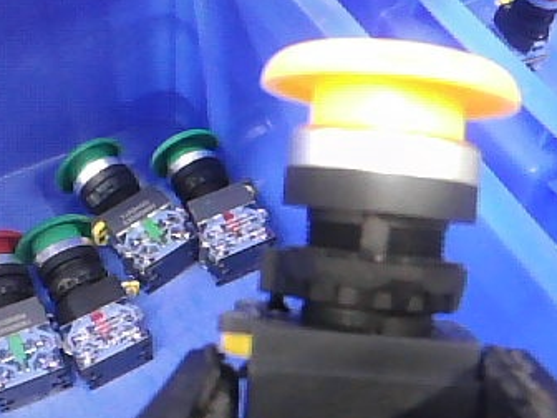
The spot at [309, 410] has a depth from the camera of 4.0 inches.
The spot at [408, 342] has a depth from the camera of 4.0 inches.
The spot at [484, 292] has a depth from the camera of 11.4 inches.
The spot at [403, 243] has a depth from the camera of 4.2 inches.
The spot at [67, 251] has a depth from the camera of 15.6 inches.
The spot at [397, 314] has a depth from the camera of 4.2 inches.
